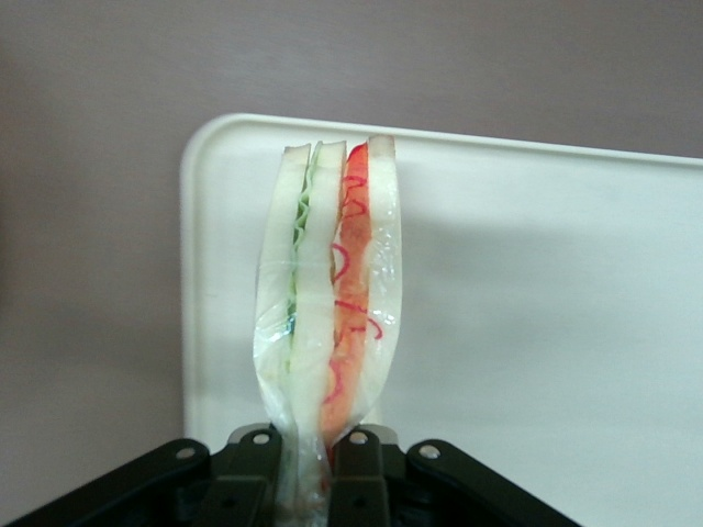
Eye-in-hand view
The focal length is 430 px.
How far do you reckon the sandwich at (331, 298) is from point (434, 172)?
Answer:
Somewhere around 13 centimetres.
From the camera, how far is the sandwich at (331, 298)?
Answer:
Depth: 13 centimetres.
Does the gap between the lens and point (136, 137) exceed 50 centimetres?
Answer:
No.
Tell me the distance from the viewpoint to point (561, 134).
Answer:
Point (561, 134) sits about 22 centimetres away.
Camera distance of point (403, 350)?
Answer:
About 26 centimetres from the camera.
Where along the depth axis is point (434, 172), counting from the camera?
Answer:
That's 23 centimetres.
